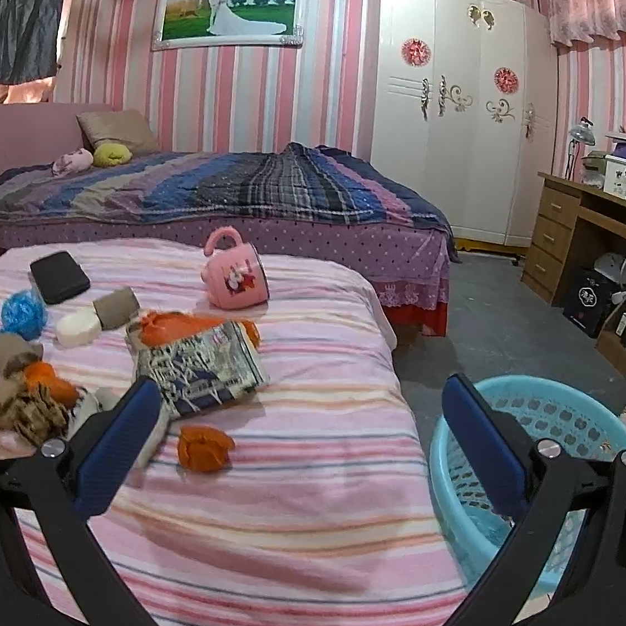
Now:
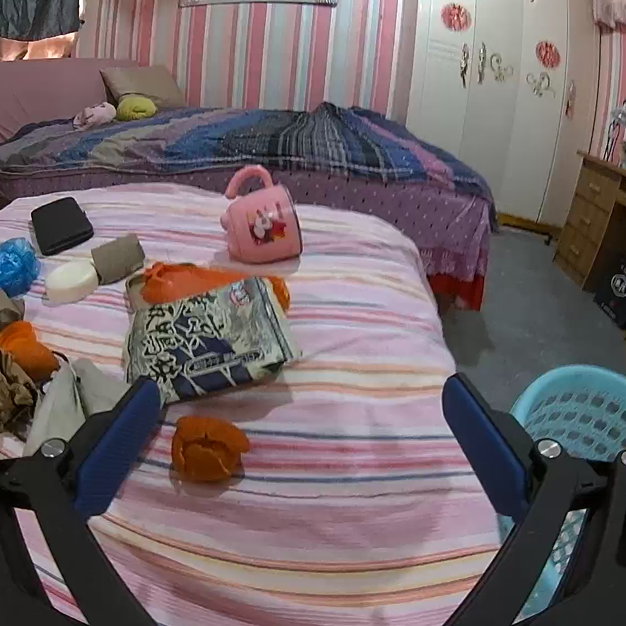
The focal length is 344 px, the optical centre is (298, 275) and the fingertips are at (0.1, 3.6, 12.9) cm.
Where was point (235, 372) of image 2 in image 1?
[221, 394]
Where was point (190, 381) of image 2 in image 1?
[188, 402]
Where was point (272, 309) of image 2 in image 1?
[246, 346]
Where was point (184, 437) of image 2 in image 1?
[186, 438]
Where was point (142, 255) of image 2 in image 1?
[137, 305]
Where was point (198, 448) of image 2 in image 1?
[197, 445]
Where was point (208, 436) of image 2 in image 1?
[204, 437]
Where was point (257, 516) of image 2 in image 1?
[242, 493]
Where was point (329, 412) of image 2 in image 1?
[293, 420]
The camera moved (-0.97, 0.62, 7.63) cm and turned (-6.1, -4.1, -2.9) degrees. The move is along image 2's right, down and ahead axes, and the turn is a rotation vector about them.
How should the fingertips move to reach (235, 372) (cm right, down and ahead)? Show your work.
Same point in image 1: (221, 394)
Lens distortion: too large to triangulate
Depth: about 19.6 cm
Right of the camera: about -3.8 cm
Down from the camera: about 5.7 cm
From the fingertips = (right, down, depth) - fingertips = (-3.8, 5.7, 19.6) - (0.1, 3.6, 12.9) = (-3.9, 2.1, 6.7) cm
Would closing now pinch that exact spot? no
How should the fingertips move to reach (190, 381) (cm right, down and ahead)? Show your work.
Same point in image 1: (188, 402)
Lens distortion: too large to triangulate
Depth: about 19.3 cm
Right of the camera: about -6.5 cm
Down from the camera: about 6.4 cm
From the fingertips = (right, down, depth) - fingertips = (-6.5, 6.4, 19.3) - (0.1, 3.6, 12.9) = (-6.6, 2.8, 6.4) cm
Would closing now pinch that exact spot? no
